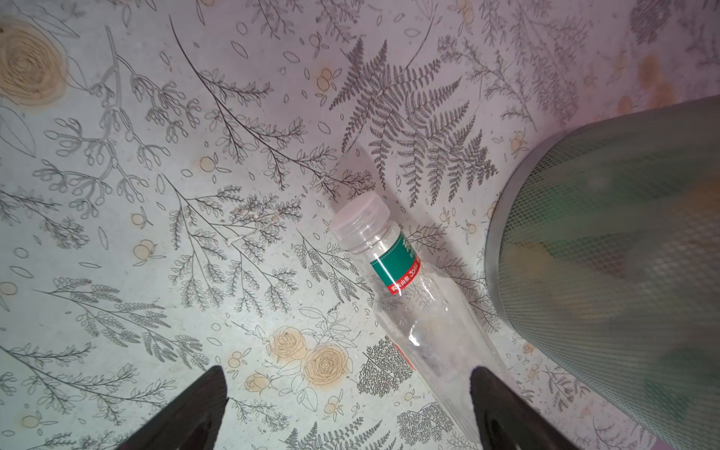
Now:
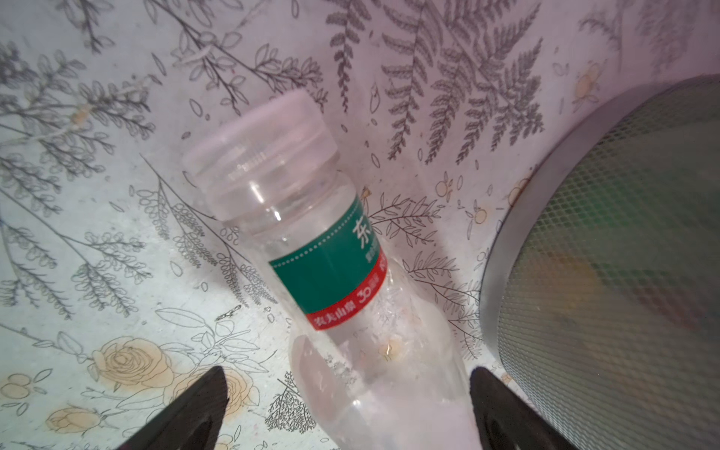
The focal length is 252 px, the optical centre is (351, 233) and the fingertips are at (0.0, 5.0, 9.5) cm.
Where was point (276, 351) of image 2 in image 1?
[360, 332]
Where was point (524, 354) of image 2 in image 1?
[519, 310]
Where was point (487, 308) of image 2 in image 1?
[493, 289]
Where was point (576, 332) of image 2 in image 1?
[545, 288]
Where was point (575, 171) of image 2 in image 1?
[520, 192]
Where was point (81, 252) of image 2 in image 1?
[269, 280]
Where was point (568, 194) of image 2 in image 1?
[518, 207]
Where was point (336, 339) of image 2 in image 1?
[402, 297]
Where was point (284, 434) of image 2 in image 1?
[369, 397]
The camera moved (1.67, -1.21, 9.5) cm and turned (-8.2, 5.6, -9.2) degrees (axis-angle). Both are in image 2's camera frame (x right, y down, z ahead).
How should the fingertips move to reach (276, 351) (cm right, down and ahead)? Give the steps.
Same point in image 1: (360, 332)
Lens distortion: small
With the camera's turn undone = (360, 332) rotated by (8.2, -5.6, 9.2) degrees = (323, 291)
Parallax in y = 291 - 351 = -60 px
Pixels from centre = 291 - 233 = 58 px
Depth = (focal length · move down - pixels from centre · move ahead) / parallax = (252 · (-1.21) - 58 · 9.5) / (-60) = (-304.92 - 551) / (-60) = -855.92 / (-60) = 14.3 cm
Right of the camera ≈ -4.3 cm
Down from the camera ≈ 6.2 cm
Offset = (right, down, depth) - fingertips = (-4.3, 6.2, 14.3) - (0.0, 5.0, 9.5) = (-4.3, 1.2, 4.8) cm
Would closing now pinch that exact spot? no
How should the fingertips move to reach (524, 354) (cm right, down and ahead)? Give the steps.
Same point in image 1: (519, 310)
Lens distortion: small
With the camera's turn undone = (519, 310) rotated by (8.2, -5.6, 9.2) degrees = (470, 290)
Parallax in y = 290 - 354 = -64 px
Pixels from centre = 290 - 233 = 57 px
Depth = (focal length · move down - pixels from centre · move ahead) / parallax = (252 · (-1.21) - 57 · 9.5) / (-64) = (-304.92 - 541.5) / (-64) = -846.42 / (-64) = 13.2 cm
Right of the camera ≈ 9.1 cm
Down from the camera ≈ 5.9 cm
Offset = (right, down, depth) - fingertips = (9.1, 5.9, 13.2) - (0.0, 5.0, 9.5) = (9.1, 0.9, 3.7) cm
Would closing now pinch that exact spot? no
